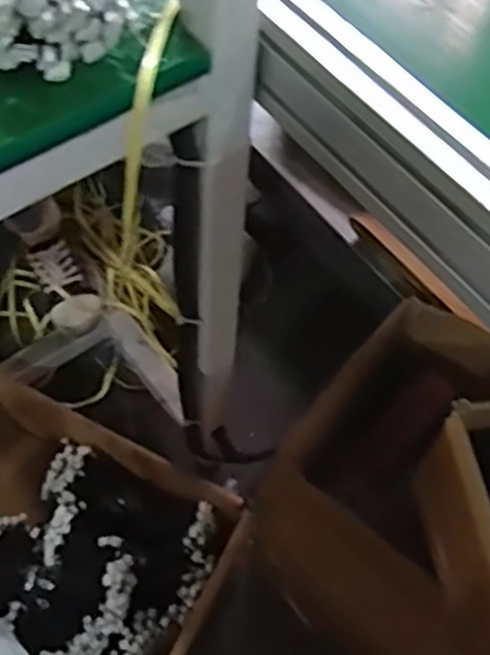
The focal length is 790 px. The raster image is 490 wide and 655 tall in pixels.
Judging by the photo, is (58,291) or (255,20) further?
(58,291)

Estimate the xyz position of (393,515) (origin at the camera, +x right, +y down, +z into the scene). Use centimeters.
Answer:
(17.3, 21.8, 94.0)

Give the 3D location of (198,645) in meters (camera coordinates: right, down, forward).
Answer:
(-0.062, 0.423, 1.081)

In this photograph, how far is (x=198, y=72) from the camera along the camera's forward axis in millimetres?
510

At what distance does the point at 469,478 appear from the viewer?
63.1 cm

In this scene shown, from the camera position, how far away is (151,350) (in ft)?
3.779

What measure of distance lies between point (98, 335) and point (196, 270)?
478mm

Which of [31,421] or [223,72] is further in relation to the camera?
[31,421]

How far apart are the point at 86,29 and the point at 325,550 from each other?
23.19 inches

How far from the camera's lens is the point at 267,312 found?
137.3 cm

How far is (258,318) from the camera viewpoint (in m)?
1.387

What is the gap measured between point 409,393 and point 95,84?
0.594 meters

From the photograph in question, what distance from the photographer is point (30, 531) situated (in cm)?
104.4

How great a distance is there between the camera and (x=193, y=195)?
63.3cm

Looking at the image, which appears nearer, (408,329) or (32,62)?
(32,62)

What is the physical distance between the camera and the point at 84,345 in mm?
1173

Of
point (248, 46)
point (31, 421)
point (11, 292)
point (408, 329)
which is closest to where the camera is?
point (248, 46)

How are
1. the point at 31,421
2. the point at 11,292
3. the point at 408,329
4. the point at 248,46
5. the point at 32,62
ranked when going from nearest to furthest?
the point at 32,62 → the point at 248,46 → the point at 408,329 → the point at 31,421 → the point at 11,292

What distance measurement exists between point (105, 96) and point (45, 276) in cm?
72.5

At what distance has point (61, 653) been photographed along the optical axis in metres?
0.932

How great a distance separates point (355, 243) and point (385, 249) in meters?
0.060

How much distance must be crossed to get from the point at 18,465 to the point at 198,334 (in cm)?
43.2

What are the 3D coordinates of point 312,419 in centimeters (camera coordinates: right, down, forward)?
(7.1, 9.8, 85.0)
